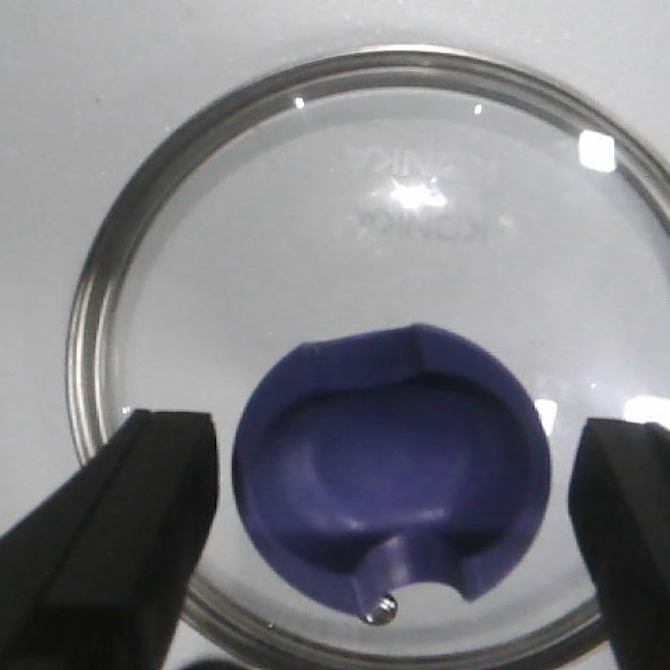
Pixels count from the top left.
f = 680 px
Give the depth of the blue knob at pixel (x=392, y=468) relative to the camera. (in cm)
about 14.0 cm
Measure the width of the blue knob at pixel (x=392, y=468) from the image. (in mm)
about 62 mm
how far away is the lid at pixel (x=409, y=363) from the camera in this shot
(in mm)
about 134 mm
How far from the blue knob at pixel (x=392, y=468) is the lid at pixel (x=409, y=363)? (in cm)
about 2.3 cm
